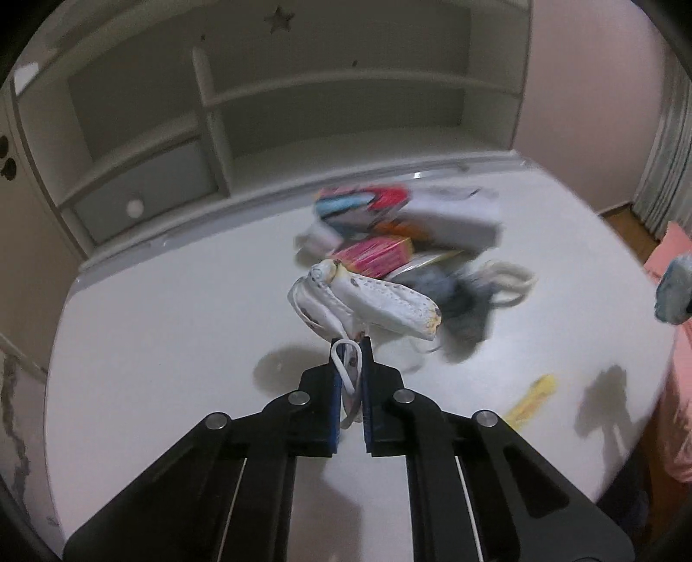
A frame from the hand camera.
Question: I want to know how far the table at column 173, row 337 is from the camera. Tell me briefly.
Answer: About 177 millimetres from the camera.

Question: I want to know how far the white face mask at column 368, row 298 is from the camera. Tell me briefly.
Answer: About 124 millimetres from the camera.

Question: I want to know how far the surface at column 239, row 124 is from the camera. Tell me briefly.
Answer: About 345 millimetres from the camera.

Question: I want to know how far the surface at column 485, row 302 is from the camera. Tell me briefly.
Answer: About 148 millimetres from the camera.

Question: I want to know how far the surface at column 291, row 352 is from the camera. Tell me briefly.
Answer: About 171 millimetres from the camera.

Question: I want to know how far the surface at column 379, row 423 is from the camera. Tell me briefly.
Answer: About 70 millimetres from the camera.

Question: Check whether the surface at column 542, row 149 lies at a greater depth than the surface at column 451, row 429. Reply YES or NO.
Answer: YES

Question: Find the distance between the surface at column 401, row 394 and the camera. Tell me briefly.
Answer: Somewhere near 78 millimetres.

